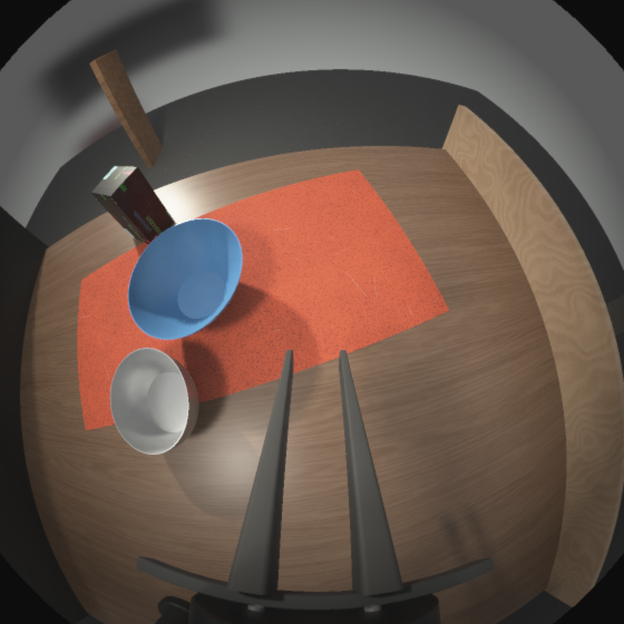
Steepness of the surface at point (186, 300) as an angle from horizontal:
0°
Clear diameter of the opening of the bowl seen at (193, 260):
15.2 cm
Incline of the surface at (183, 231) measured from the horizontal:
64°
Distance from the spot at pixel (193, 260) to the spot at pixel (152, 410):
20.7 cm
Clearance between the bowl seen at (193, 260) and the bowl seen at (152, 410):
1.3 cm
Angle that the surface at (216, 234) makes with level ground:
59°
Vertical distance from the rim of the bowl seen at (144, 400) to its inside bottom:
5.1 cm
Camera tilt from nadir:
20°
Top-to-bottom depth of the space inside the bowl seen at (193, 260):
5.9 cm
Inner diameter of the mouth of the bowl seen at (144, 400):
11.3 cm
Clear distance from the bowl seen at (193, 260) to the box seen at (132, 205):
6.6 cm
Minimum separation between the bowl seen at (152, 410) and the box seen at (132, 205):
19.1 cm
